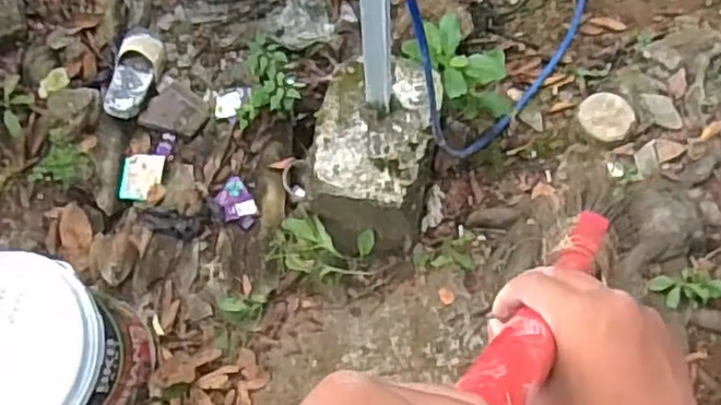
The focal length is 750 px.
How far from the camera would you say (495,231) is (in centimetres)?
154.4

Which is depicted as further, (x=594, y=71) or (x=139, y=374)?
(x=594, y=71)

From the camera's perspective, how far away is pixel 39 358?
1.163 meters

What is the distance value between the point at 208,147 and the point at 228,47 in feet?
0.836

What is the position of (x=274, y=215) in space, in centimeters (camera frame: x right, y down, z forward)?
(-18.3, 2.8, 160.3)

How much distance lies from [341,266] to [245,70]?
0.519 meters

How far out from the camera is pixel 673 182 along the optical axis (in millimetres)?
1442

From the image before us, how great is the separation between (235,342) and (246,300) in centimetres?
9.0

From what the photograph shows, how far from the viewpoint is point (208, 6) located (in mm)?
1810

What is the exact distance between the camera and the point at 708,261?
1384mm

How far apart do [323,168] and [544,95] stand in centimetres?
57.9

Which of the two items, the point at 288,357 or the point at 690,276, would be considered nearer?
the point at 690,276

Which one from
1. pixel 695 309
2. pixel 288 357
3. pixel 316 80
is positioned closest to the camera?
pixel 695 309

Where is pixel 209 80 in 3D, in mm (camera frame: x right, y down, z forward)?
(-346, -279, 1716)

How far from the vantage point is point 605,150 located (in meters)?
1.469

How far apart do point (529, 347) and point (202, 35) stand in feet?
5.063

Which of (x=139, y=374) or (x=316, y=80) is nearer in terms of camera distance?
(x=139, y=374)

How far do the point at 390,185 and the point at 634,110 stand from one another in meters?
0.547

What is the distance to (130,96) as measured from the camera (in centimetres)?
166.6

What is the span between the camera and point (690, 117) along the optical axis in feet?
4.985

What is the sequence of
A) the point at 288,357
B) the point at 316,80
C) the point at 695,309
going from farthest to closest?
the point at 316,80 > the point at 288,357 > the point at 695,309

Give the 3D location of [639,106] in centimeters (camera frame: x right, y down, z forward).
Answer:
(56.6, -19.5, 152.9)

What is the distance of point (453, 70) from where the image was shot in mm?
1435
